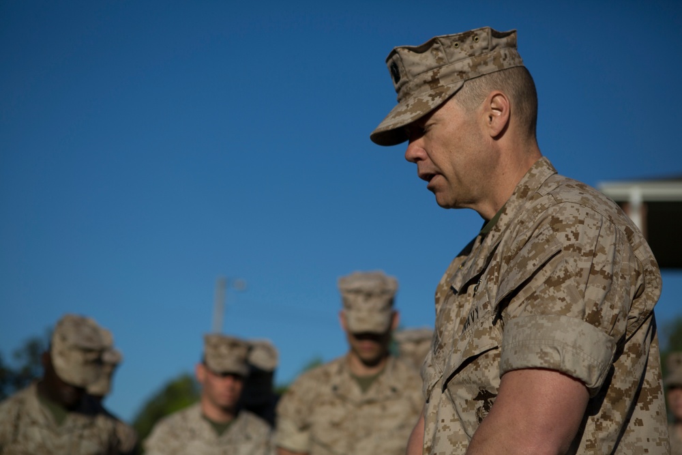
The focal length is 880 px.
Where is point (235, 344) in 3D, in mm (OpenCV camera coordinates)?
(-1400, 1549, 11711)

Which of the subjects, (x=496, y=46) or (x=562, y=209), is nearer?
(x=562, y=209)

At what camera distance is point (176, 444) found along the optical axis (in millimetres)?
11250

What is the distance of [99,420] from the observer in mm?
10258

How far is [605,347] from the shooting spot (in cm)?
211

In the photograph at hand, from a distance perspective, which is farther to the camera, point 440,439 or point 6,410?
point 6,410

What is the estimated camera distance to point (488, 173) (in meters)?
2.69

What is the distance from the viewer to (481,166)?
2.67 m

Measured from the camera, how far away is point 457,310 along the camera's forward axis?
8.84ft

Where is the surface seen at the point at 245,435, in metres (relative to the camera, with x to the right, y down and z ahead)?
(-1.24, 2.70, 11.46)

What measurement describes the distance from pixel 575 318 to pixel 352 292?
8.09 metres

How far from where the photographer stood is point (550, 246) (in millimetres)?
2217

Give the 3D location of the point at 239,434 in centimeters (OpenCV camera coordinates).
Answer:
(-132, 269, 1143)

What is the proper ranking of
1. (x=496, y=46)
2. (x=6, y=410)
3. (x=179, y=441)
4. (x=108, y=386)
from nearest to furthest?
(x=496, y=46) → (x=6, y=410) → (x=179, y=441) → (x=108, y=386)

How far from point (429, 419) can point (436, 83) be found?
40.3 inches

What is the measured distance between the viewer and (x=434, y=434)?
254cm

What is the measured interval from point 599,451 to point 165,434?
9818 mm

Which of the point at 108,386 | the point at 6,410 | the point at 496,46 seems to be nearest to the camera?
the point at 496,46

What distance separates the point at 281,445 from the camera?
10055 mm

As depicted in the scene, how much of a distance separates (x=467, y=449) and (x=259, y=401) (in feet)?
39.1

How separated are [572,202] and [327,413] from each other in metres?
7.83

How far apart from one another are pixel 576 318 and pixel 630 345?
32cm

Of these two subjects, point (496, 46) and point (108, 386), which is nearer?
point (496, 46)
